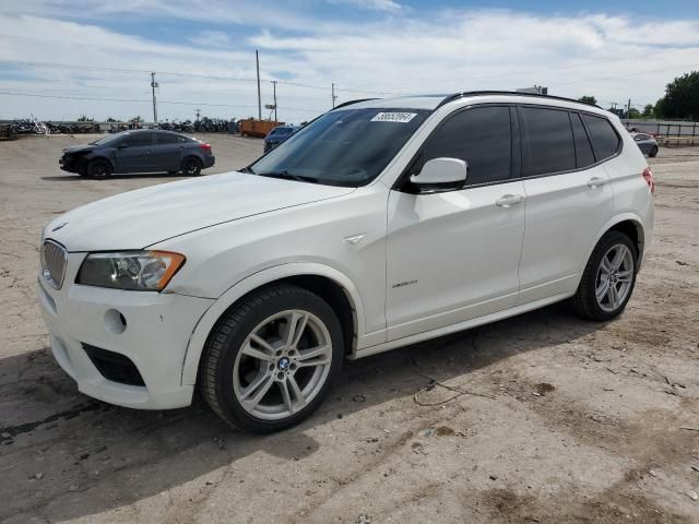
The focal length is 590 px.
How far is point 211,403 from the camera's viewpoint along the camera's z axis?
297cm

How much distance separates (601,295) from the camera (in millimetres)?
4820

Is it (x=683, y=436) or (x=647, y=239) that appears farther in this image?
(x=647, y=239)

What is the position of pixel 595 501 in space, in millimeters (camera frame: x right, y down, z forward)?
(1110, 1081, 2646)

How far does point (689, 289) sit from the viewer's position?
19.5 feet

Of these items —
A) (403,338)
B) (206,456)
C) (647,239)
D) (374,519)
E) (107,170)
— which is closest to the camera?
(374,519)

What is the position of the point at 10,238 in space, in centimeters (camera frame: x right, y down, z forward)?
(-470, -33, 814)

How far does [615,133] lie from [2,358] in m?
5.08

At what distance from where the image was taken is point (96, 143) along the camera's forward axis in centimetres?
1758

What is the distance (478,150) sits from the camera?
12.8ft

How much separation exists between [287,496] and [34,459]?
134cm

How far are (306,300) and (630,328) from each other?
10.2ft

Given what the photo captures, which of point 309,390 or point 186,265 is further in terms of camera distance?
point 309,390

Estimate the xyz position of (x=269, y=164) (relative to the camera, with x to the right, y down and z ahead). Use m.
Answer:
(-0.58, -0.71, 4.26)

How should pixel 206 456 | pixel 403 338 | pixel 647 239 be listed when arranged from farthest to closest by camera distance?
pixel 647 239
pixel 403 338
pixel 206 456

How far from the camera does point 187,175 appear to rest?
63.6 ft

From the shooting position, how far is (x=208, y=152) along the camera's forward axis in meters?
19.4

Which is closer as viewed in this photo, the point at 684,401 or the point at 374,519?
the point at 374,519

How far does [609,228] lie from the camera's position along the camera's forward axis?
4719mm

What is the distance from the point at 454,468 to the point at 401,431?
1.39ft

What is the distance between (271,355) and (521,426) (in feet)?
4.75

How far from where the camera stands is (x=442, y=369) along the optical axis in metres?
4.02

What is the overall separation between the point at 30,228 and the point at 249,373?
284 inches
